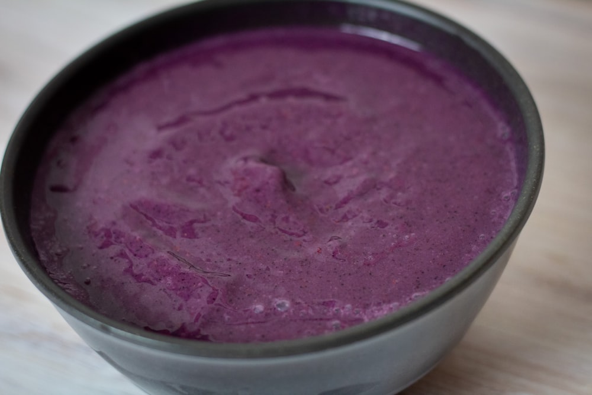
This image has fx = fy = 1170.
> Report the depth value at the food in bowl at <272, 186>. Answer in cm. Number only.
29.9
> Longest visible extent of the food in bowl at <272, 186>? Answer in cm. Number only.
12.8
